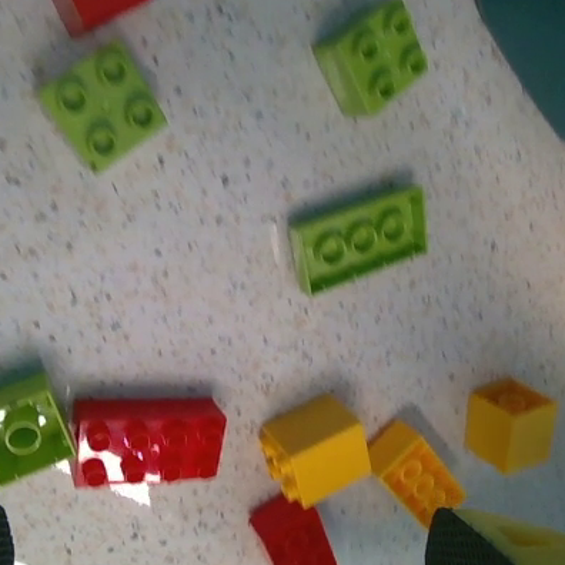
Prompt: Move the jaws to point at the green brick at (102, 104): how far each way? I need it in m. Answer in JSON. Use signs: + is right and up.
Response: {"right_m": -0.039, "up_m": 0.057}

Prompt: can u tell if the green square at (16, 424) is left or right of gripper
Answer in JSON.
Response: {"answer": "left"}

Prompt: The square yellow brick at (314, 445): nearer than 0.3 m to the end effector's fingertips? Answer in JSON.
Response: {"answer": true}

